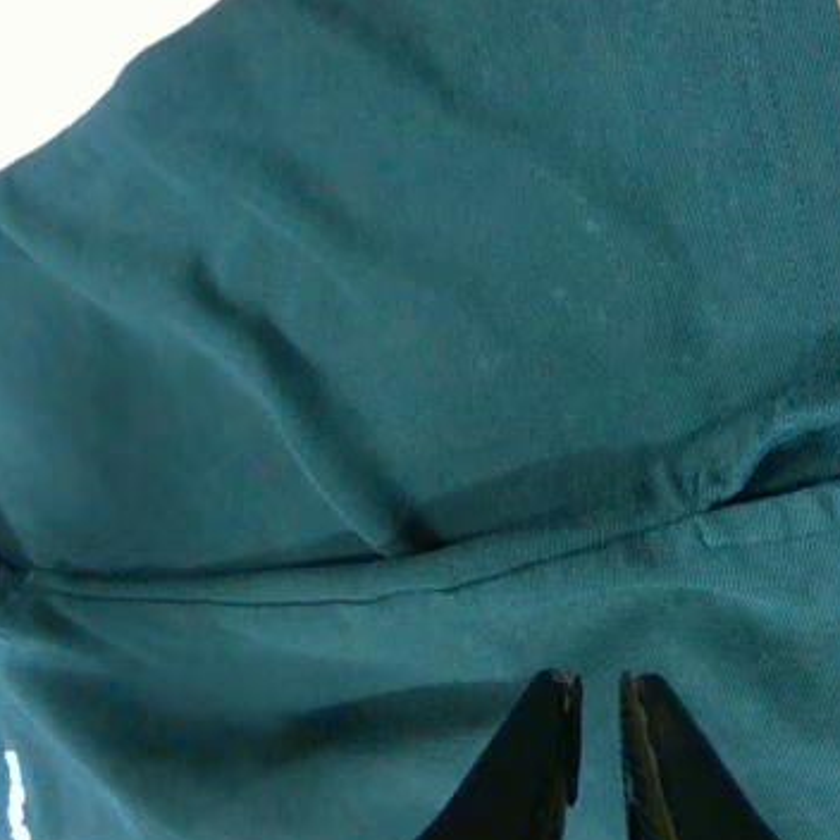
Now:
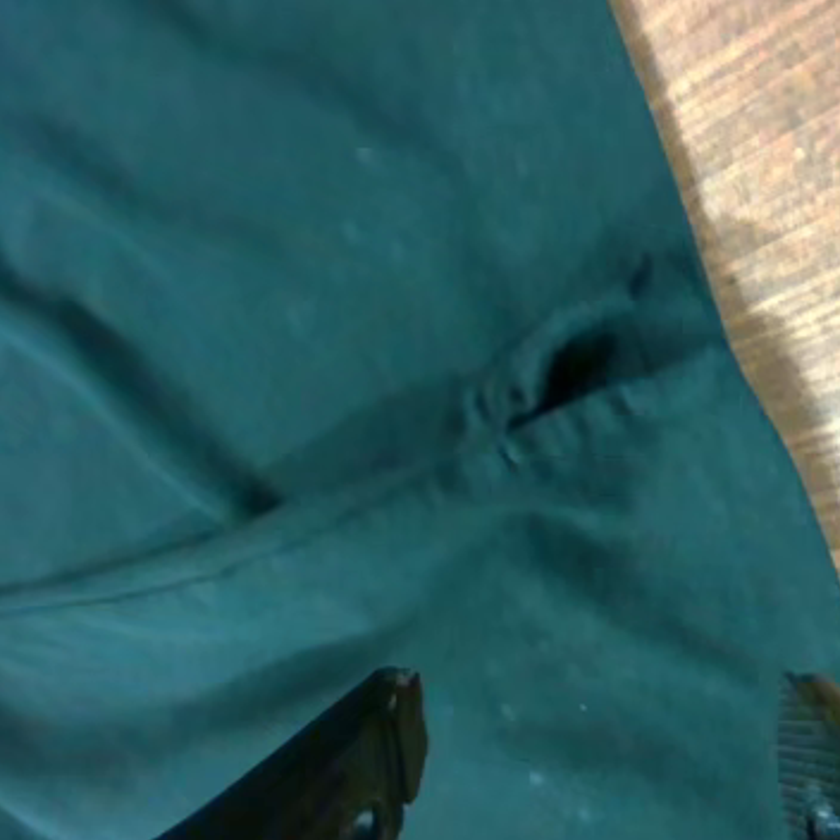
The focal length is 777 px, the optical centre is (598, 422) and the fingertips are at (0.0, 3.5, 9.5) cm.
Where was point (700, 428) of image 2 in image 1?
out of view
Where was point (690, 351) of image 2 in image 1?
out of view
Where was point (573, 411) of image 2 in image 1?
[779, 504]
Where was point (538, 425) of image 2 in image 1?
[739, 512]
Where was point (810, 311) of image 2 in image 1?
out of view
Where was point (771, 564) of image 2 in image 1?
out of view
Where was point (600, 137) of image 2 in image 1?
[837, 243]
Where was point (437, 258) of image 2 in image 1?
[644, 331]
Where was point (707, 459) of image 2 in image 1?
out of view
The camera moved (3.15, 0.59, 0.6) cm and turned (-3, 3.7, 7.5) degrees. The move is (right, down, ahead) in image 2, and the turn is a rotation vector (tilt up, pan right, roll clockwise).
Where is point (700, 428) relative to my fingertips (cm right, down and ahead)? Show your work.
Same point in image 1: out of view, so can't triangulate
Depth ≈ 15.0 cm
Right of the camera = (x - centre x) * depth / focal length = (700 - 598) * 15.0 / 777 = 2.0 cm
Down from the camera = (y - centre y) * depth / focal length = (428 - 422) * 15.0 / 777 = 0.1 cm
From the fingertips = (right, down, depth) - fingertips = (2.0, 0.1, 15.0) - (0.0, 3.5, 9.5) = (2.0, -3.4, 5.5) cm
Is that point where the fingertips would close? no
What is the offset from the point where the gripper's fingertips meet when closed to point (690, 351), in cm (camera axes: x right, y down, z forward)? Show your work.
Same point in image 1: out of view, so can't triangulate
Depth ≈ 14.7 cm
Right of the camera = (x - centre x) * depth / focal length = (690 - 598) * 14.7 / 777 = 1.7 cm
Down from the camera = (y - centre y) * depth / focal length = (351 - 422) * 14.7 / 777 = -1.3 cm
From the fingertips = (right, down, depth) - fingertips = (1.7, -1.3, 14.7) - (0.0, 3.5, 9.5) = (1.7, -4.8, 5.2) cm
Is that point where the fingertips would close? no
